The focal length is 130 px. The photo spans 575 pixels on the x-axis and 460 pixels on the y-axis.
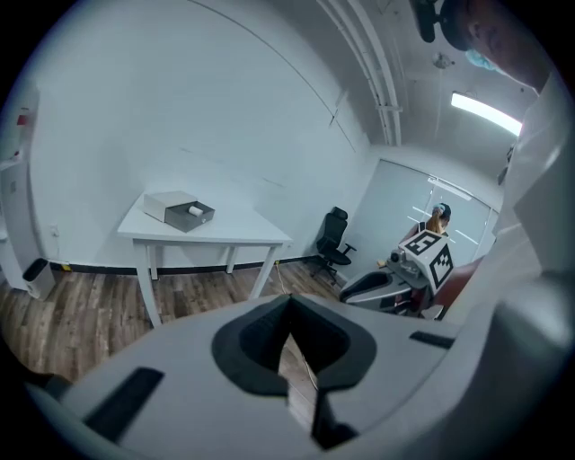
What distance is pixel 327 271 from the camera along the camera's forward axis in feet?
7.685

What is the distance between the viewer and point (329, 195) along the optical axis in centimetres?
195.0

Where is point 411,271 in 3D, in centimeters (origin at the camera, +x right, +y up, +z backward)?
(20.2, -7.0, -17.2)

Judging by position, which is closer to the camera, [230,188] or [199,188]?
[199,188]

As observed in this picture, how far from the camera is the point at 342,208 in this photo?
243.3 cm

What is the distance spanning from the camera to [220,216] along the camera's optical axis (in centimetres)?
73.1

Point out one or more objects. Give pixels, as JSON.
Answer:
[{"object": "box", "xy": [181, 211]}]

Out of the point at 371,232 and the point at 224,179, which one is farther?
the point at 371,232

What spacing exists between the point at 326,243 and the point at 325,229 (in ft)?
0.899

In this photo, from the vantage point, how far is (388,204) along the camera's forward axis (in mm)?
1965

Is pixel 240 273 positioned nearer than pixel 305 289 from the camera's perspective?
Yes

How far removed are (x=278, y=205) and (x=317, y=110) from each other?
43.32 inches

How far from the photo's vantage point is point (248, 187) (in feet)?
3.597

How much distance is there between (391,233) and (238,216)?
227.9 centimetres

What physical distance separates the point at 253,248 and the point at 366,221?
6.374 ft

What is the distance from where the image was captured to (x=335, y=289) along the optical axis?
6.414ft

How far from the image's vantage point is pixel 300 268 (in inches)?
84.64

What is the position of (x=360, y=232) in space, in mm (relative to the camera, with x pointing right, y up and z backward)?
(1282, -47, -2262)
